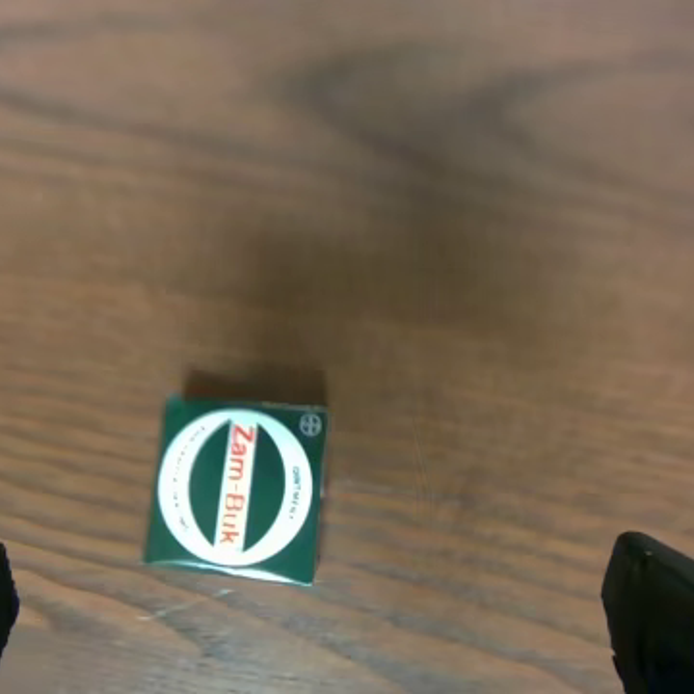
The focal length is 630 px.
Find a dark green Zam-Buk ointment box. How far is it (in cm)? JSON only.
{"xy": [240, 475], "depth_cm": 22.8}
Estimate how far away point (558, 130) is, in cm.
28.1
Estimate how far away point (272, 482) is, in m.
0.23
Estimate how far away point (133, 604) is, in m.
0.24
